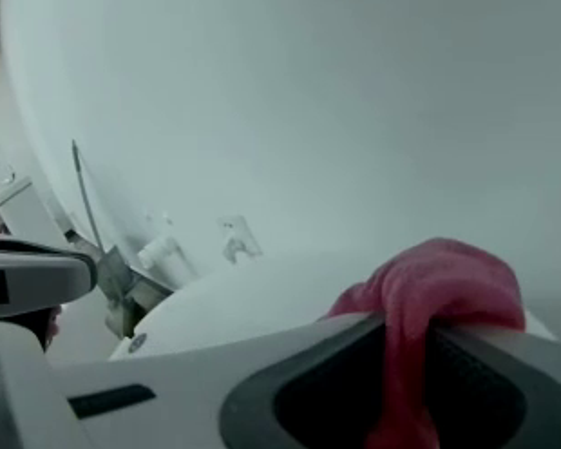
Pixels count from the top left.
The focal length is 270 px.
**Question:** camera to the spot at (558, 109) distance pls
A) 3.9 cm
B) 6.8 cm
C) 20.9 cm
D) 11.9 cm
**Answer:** D)

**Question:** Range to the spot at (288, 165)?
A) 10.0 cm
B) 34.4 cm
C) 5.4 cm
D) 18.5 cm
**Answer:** B)

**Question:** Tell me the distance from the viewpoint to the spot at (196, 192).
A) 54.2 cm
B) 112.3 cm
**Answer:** A)

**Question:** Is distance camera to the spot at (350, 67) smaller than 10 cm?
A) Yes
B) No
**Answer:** B)

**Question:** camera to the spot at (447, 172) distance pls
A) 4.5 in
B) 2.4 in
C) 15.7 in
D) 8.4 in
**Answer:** D)

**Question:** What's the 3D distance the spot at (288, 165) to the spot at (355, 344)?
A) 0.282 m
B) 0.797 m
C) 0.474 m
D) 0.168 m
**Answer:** A)

